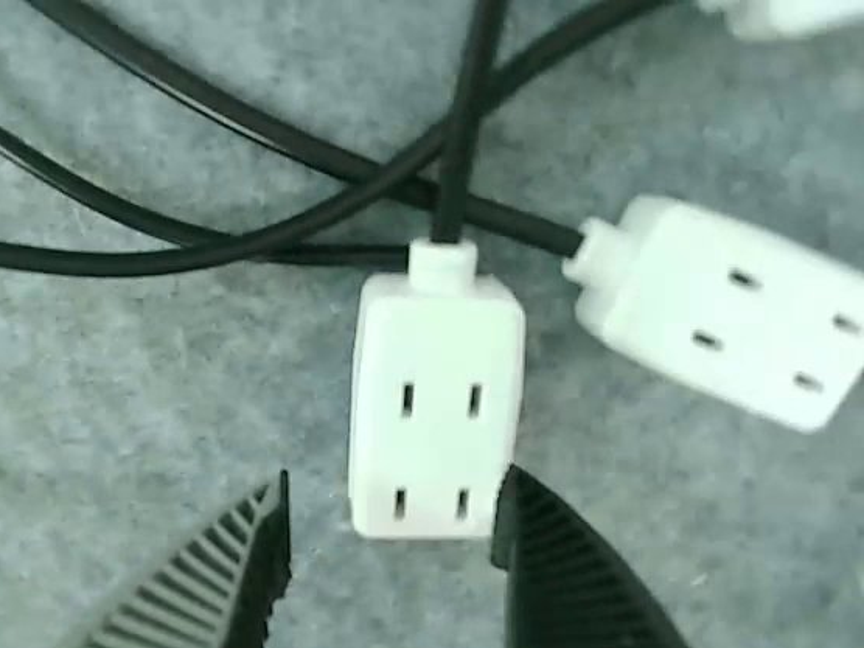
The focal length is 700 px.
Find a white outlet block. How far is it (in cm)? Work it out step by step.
Position in the image: (437, 404)
Edges: (430, 538), (444, 244)
Span in the image = sqrt((444 - 430)**2 + (538 - 244)**2) = 294 px
Actual span ~ 5.6 cm
Distance = focal length * actual span / span in the image = 700 * 5.6 / 294 = 13.3 cm
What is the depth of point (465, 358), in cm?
12.4
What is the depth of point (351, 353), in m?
0.144
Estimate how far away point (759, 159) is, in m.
0.135
